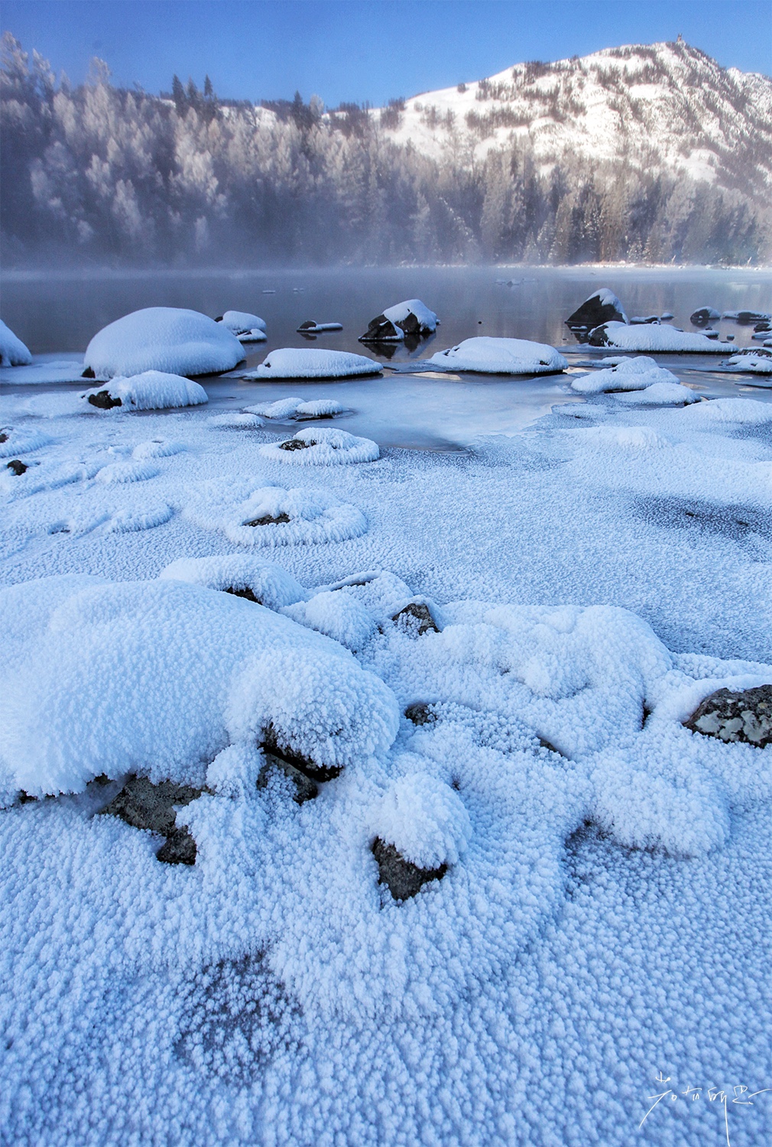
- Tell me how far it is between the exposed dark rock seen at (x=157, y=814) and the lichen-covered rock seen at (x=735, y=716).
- ~1.43m
